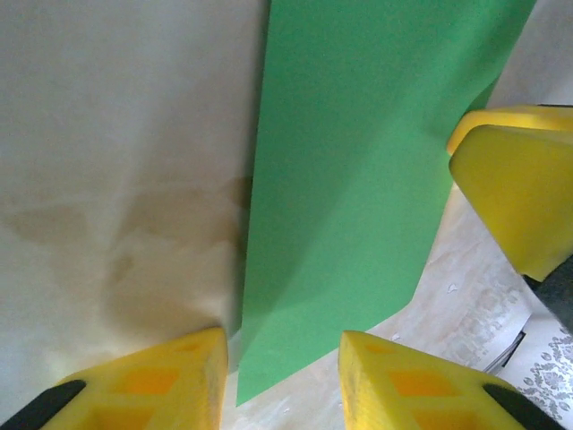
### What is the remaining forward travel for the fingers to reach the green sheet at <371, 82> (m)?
About 0.021 metres.

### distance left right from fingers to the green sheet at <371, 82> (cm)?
Approximately 2.1 centimetres to the right.

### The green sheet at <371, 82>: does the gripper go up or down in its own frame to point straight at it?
You'd move up.

